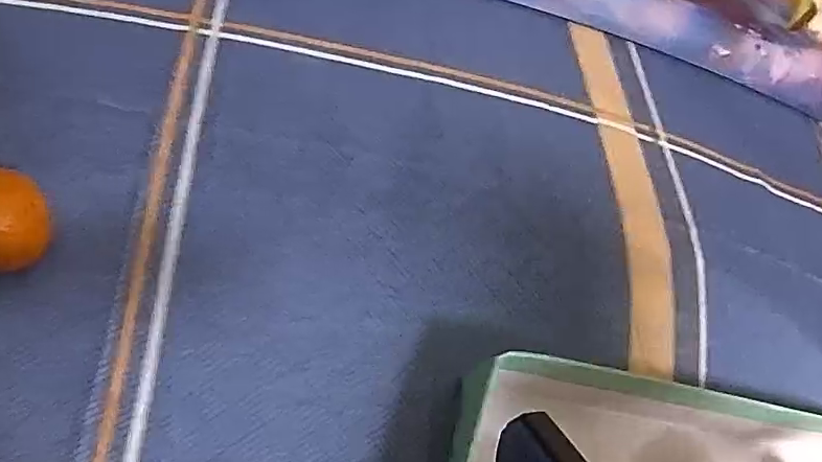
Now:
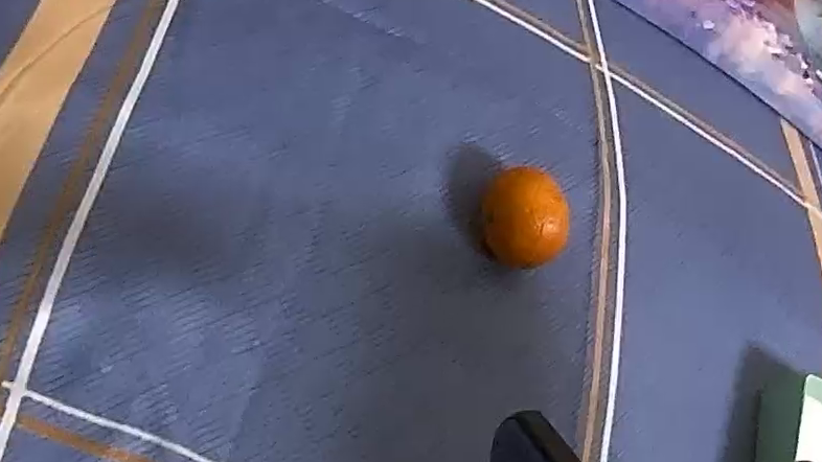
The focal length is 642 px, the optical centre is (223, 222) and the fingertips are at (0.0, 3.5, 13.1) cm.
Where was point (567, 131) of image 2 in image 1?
[118, 116]
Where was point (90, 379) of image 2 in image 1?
out of view
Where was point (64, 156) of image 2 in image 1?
out of view
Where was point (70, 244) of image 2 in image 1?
out of view
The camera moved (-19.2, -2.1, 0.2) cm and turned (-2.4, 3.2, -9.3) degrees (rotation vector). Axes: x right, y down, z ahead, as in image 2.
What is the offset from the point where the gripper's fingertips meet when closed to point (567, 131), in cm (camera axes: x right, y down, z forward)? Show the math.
Same point in image 1: (118, 116)
Lens distortion: too large to triangulate
Depth by eye ≈ 24.6 cm
Right of the camera ≈ 14.8 cm
Down from the camera ≈ -3.9 cm
From the fingertips = (right, down, depth) − fingertips = (14.8, -3.9, 24.6) − (0.0, 3.5, 13.1) = (14.8, -7.4, 11.5) cm
Is that point where the fingertips would close? no
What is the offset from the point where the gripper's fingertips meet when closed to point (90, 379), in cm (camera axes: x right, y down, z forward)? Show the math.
Same point in image 1: out of view, so can't triangulate
Depth by eye ≈ 17.1 cm
Right of the camera ≈ -3.7 cm
Down from the camera ≈ 4.4 cm
From the fingertips = (right, down, depth) − fingertips = (-3.7, 4.4, 17.1) − (0.0, 3.5, 13.1) = (-3.7, 0.9, 4.0) cm
Is that point where the fingertips would close? no
